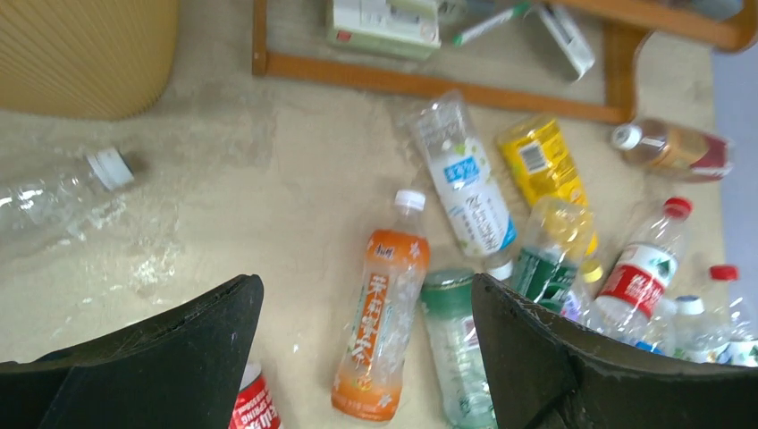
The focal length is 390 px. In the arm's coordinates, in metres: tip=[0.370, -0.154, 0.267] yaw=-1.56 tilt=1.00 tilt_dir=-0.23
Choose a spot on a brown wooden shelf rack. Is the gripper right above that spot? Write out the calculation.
Brown wooden shelf rack: at (428, 86)
Spot straight below the gripper: (285, 268)
Gap right in the image ≈ 0.140 m
Gap up in the image ≈ 0.199 m
Image right, in the arm's axes = (cos(yaw), sin(yaw)) = (cos(-1.56), sin(-1.56)) = (0.011, -1.000)
Image up, in the arm's axes = (-sin(yaw), cos(yaw)) = (1.000, 0.011)
Move = gap right × image right + gap up × image up = 0.140 × (0.011, -1.000) + 0.199 × (1.000, 0.011) = (0.201, -0.138) m
Target = tip + move = (0.370, -0.154) + (0.201, -0.138) = (0.571, -0.292) m
Distance to move = √(0.201² + (-0.138)²) = 0.244 m
Lined up (within 0.02 m)? 0.244 ≥ 0.02, so no
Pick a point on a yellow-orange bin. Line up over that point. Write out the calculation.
Yellow-orange bin: at (80, 54)
Spot straight below the gripper: (285, 268)
Gap right in the image ≈ -0.137 m
Gap up in the image ≈ 0.123 m
Image right, in the arm's axes = (cos(yaw), sin(yaw)) = (cos(-1.56), sin(-1.56)) = (0.011, -1.000)
Image up, in the arm's axes = (-sin(yaw), cos(yaw)) = (1.000, 0.011)
Move = gap right × image right + gap up × image up = -0.137 × (0.011, -1.000) + 0.123 × (1.000, 0.011) = (0.121, 0.138) m
Target = tip + move = (0.370, -0.154) + (0.121, 0.138) = (0.491, -0.016) m
Distance to move = √(0.121² + 0.138²) = 0.184 m
Lined up before moving (within 0.02 m)? 0.184 ≥ 0.02, so no
